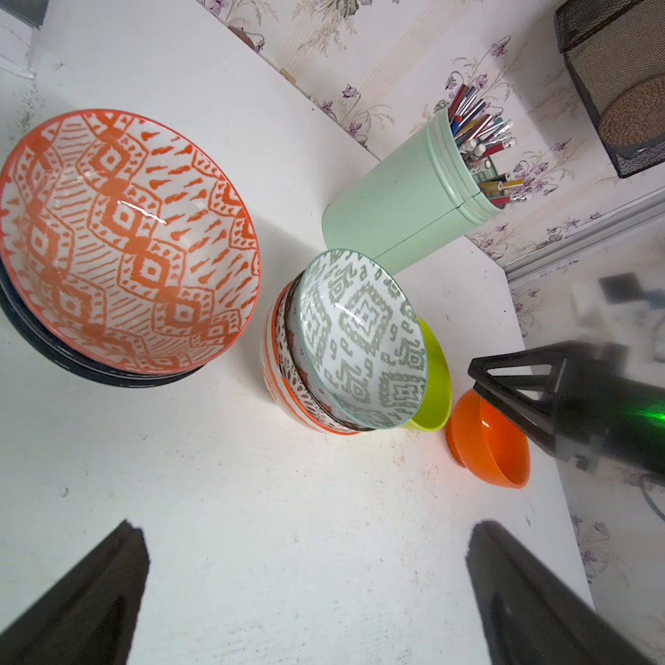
How much length does the pen cup at pixel (419, 202) have? Roughly is fine. Reply in plain English. About 15 cm, I think.
5.1 cm of clearance, enough for the pen cup at pixel (419, 202)? no
What's the z-distance of the pen cup at pixel (419, 202) from the camera? Roughly is fine. Reply in plain English. The camera is 33 cm from the pen cup at pixel (419, 202).
